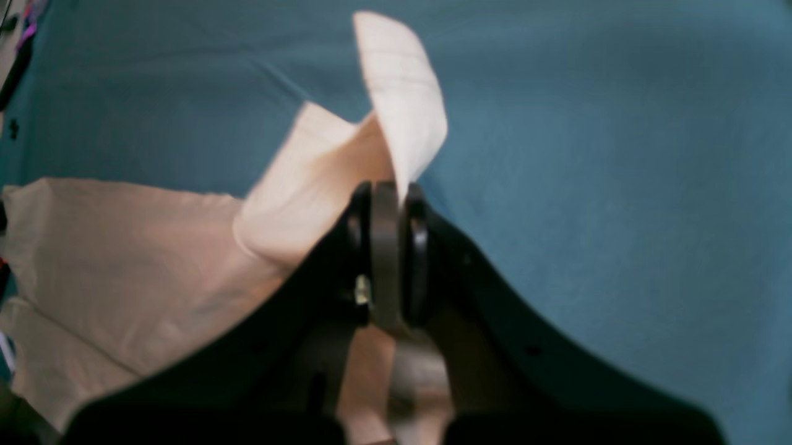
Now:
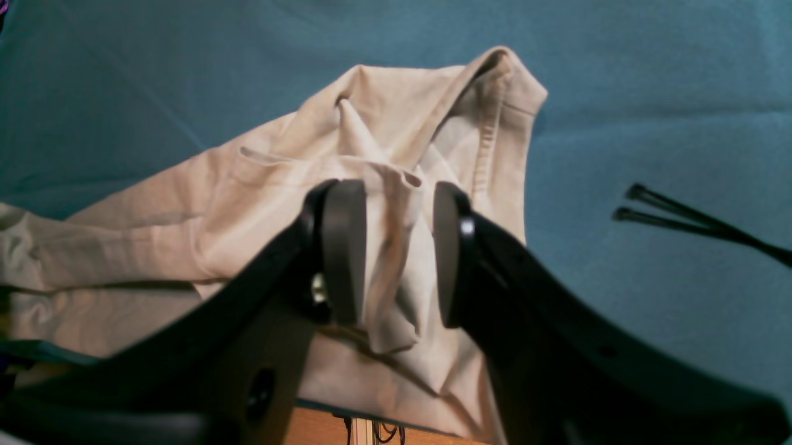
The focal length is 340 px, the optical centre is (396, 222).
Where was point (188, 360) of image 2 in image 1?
on the gripper
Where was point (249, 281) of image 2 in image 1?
on the gripper
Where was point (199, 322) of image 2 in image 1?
on the gripper
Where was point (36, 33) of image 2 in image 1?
[82, 131]
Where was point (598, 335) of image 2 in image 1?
on the gripper
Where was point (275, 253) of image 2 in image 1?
on the gripper
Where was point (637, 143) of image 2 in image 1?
out of view
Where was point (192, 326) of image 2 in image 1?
on the gripper
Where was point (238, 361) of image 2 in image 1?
on the gripper
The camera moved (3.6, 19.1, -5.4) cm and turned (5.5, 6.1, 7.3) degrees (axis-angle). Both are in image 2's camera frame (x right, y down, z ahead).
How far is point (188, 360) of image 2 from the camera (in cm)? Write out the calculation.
Match in image 1: it moves with the camera, so can't triangulate
Depth by eye ≈ 5.1 cm
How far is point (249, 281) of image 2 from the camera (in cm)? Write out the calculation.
Match in image 1: it moves with the camera, so can't triangulate
Depth by eye ≈ 7.1 cm
